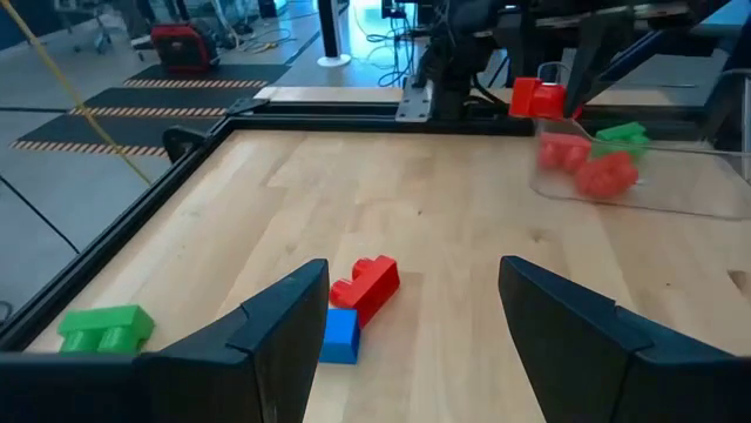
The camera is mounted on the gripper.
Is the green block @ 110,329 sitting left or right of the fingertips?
The green block @ 110,329? left.
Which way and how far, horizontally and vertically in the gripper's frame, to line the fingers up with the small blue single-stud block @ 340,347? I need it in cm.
It's 4.0 cm to the left and 14.2 cm down in the gripper's frame.
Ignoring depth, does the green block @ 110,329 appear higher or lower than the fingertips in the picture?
In the picture, the green block @ 110,329 appears lower than the fingertips.
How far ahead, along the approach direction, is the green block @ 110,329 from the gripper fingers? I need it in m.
It's 0.168 m.
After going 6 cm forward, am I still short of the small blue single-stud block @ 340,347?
yes
